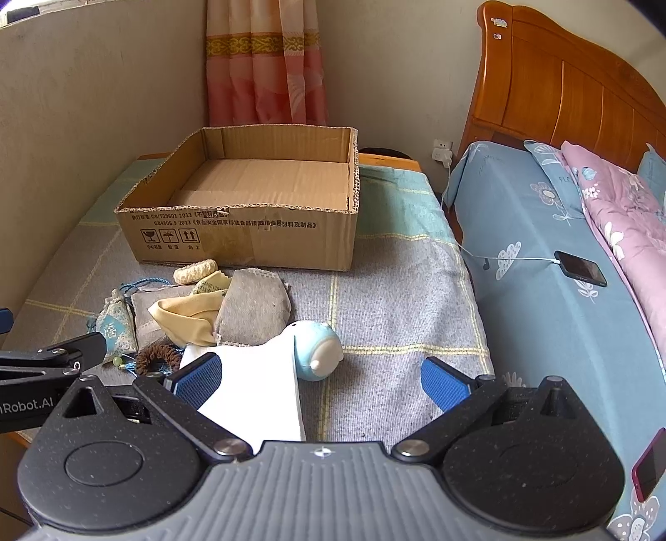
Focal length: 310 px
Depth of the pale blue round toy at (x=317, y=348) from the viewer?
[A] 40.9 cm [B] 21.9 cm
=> [B]
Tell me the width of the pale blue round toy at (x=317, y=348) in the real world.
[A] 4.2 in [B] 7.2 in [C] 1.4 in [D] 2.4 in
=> [C]
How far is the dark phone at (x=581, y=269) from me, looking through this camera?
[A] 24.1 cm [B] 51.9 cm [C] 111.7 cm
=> [B]
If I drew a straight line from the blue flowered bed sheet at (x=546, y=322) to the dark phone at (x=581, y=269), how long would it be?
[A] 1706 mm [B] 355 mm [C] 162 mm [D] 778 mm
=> [C]
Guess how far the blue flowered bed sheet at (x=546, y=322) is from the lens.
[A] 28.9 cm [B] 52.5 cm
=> [B]
